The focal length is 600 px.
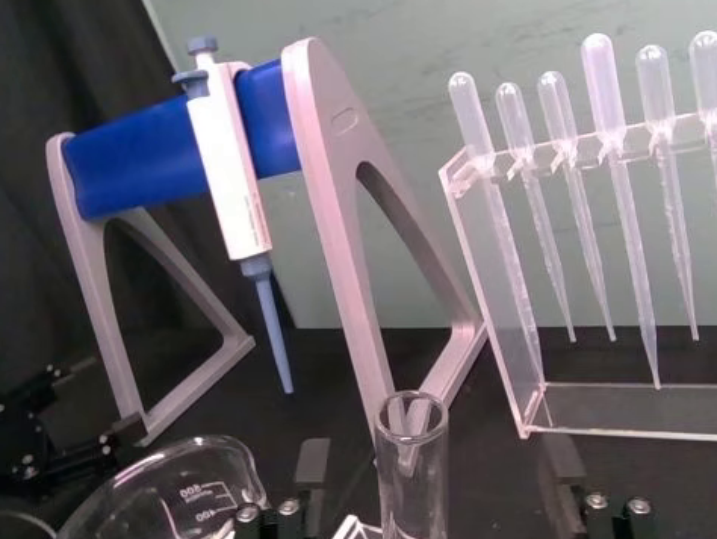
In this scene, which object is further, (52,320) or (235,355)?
(52,320)

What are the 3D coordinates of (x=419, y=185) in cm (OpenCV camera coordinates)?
(8.9, -12.1, 85.4)

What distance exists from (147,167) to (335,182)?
0.180 metres

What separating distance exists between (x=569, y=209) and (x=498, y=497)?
1.617ft

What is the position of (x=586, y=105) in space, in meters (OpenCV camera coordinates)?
(0.266, -0.192, 0.679)

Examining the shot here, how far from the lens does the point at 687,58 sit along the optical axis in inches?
23.49

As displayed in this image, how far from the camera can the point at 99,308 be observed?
53.5 centimetres

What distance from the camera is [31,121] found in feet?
2.691

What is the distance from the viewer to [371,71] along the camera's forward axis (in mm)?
796

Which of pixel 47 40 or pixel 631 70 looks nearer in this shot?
pixel 631 70

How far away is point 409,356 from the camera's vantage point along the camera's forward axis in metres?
0.538

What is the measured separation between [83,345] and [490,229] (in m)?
0.734

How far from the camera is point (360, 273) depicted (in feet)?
1.225

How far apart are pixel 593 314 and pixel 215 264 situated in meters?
0.610

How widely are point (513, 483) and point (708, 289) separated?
0.470 metres

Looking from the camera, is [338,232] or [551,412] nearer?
[338,232]

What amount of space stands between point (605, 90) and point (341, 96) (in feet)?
0.528

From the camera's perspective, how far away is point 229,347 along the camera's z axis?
662mm

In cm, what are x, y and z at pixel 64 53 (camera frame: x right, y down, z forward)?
(-40.9, -30.0, 84.6)

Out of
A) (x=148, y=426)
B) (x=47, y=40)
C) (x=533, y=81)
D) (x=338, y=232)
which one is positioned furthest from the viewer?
(x=47, y=40)

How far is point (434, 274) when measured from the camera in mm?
469

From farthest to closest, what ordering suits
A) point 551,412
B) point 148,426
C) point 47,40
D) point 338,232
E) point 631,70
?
1. point 47,40
2. point 631,70
3. point 148,426
4. point 551,412
5. point 338,232

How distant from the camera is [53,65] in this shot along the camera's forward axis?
2.746ft
